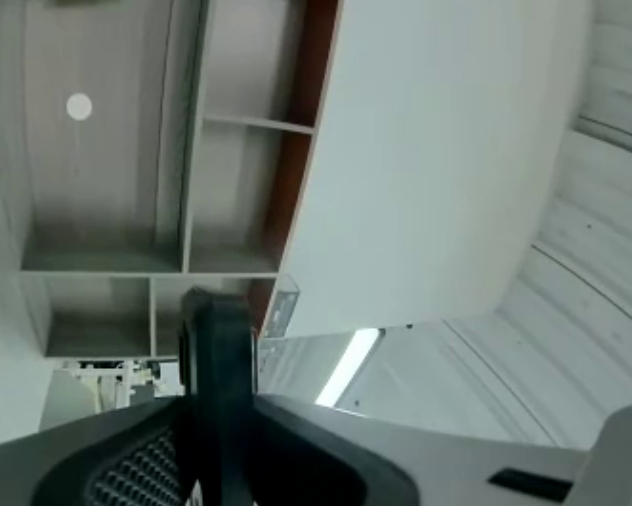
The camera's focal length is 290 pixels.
### distance camera the surface at column 69, row 20
Round it.
around 30 centimeters

### Can you estimate how far the surface at column 146, row 75 is from the surface at column 275, row 29? Round it.
around 28 centimeters

### distance from camera to the surface at column 235, row 426? Round it.
around 8 centimeters

### between the surface at column 146, row 75 and the surface at column 233, row 316 which is further from camera
the surface at column 146, row 75

### What distance is the surface at column 111, row 102 from the camera at? Round it.
around 42 centimeters

